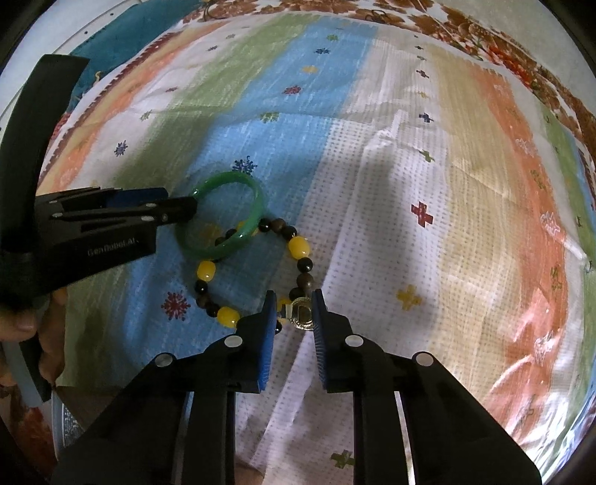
please estimate depth for the patterned cloth at (428, 157)
Answer in a sentence.
The patterned cloth at (428, 157) sits about 15.7 centimeters away.
how far away is the spot at pixel (180, 113) from the camera in this shot
Answer in a sentence.
The camera is 20.8 centimeters from the spot at pixel (180, 113).
what depth is the spot at pixel (408, 225) at
Answer in a sentence.
The spot at pixel (408, 225) sits about 14.0 centimeters away.
please estimate depth for the spot at pixel (389, 136)
Tell me briefly.
Looks like 16.6 centimeters.
which is nearer, the spot at pixel (380, 293) or the spot at pixel (104, 213)
Answer in a sentence.
It looks like the spot at pixel (104, 213) is nearer.
